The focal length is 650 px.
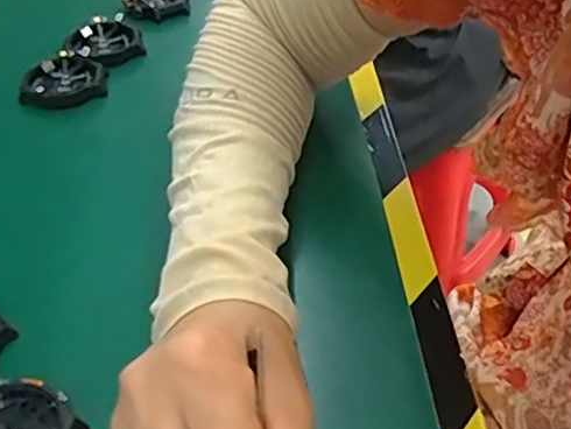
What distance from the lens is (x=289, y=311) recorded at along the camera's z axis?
0.856 ft

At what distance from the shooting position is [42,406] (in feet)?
0.883

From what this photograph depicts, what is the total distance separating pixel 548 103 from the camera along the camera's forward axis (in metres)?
0.243

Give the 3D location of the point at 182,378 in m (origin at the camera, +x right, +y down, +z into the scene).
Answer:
(-0.030, 0.048, 0.191)

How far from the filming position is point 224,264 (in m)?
0.258

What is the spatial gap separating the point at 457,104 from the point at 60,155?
600 millimetres

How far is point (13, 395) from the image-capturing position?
274 mm

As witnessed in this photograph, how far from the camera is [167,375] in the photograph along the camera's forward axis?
19.4 centimetres

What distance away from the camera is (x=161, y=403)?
192mm

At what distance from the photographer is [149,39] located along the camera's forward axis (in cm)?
49.7

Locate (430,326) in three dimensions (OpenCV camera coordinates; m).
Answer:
(0.066, 0.052, 0.292)

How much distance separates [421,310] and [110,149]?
27.8cm

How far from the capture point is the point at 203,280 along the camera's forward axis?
25.6 cm

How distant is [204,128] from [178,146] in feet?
0.056

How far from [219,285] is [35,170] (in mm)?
252

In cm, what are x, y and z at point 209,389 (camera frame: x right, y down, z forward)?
(-2.2, 5.1, 18.8)
